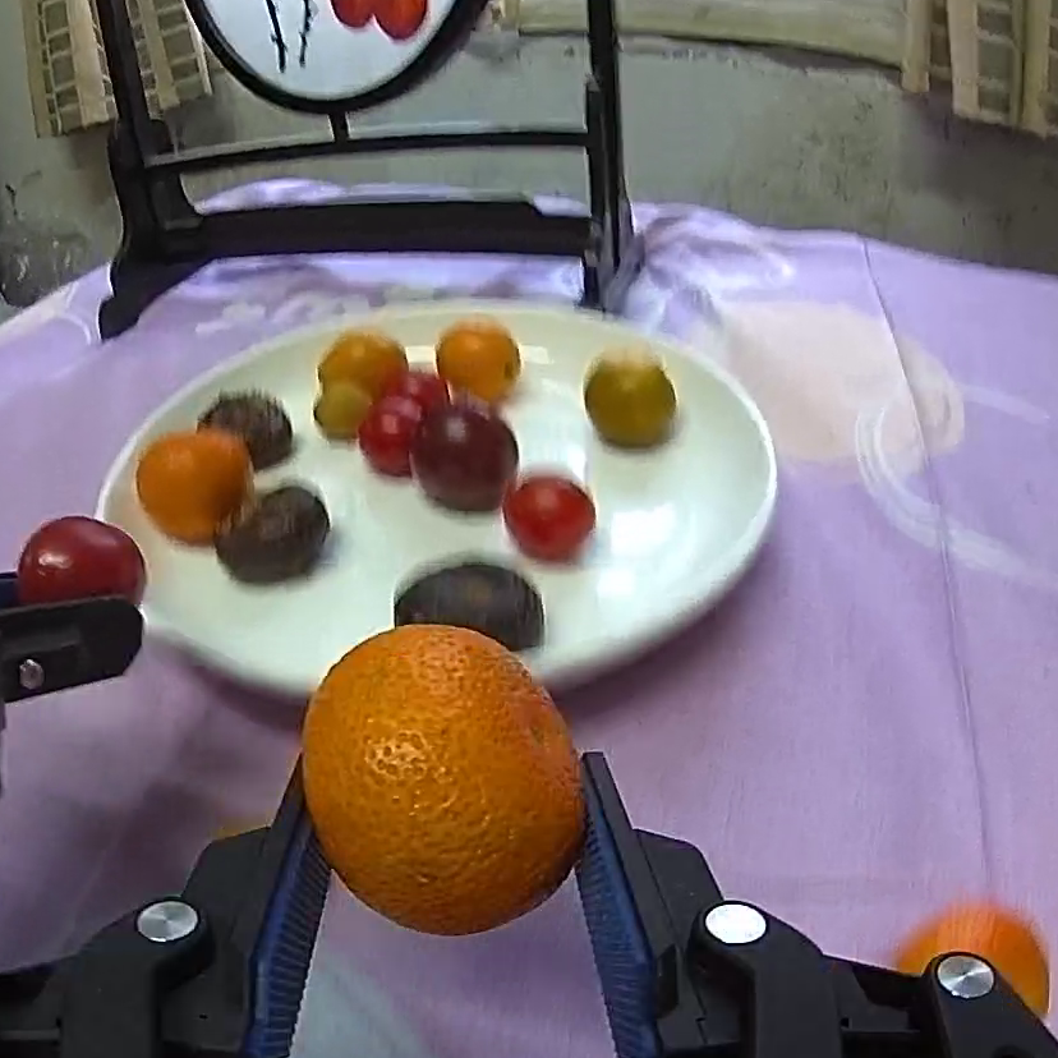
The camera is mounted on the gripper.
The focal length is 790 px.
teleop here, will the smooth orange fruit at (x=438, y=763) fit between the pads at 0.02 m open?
Nope.

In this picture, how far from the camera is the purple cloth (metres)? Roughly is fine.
0.22

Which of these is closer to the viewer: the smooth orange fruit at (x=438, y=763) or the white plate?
smooth orange fruit

